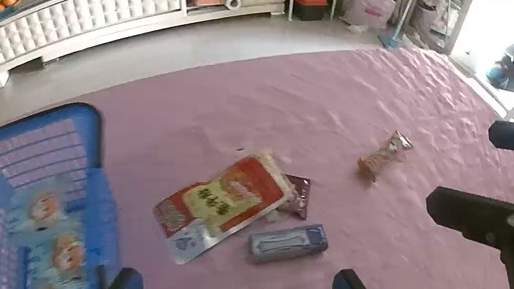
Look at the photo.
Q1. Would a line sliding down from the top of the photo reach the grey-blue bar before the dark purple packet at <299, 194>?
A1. no

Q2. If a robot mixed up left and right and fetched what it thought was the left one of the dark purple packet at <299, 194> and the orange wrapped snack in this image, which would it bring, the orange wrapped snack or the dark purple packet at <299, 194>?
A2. the orange wrapped snack

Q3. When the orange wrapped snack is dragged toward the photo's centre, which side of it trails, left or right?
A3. right

